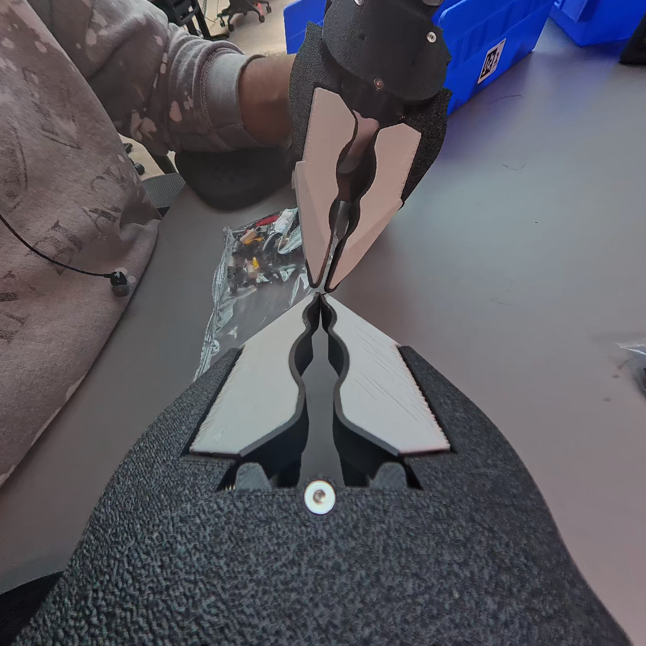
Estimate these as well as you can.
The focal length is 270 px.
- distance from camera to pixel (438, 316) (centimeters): 19.8
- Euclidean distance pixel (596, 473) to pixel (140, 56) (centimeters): 48.6
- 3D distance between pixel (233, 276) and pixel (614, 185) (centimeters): 34.2
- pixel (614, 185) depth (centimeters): 23.2
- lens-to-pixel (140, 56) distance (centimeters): 26.9
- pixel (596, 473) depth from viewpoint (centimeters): 13.8
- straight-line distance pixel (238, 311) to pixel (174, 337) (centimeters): 5.7
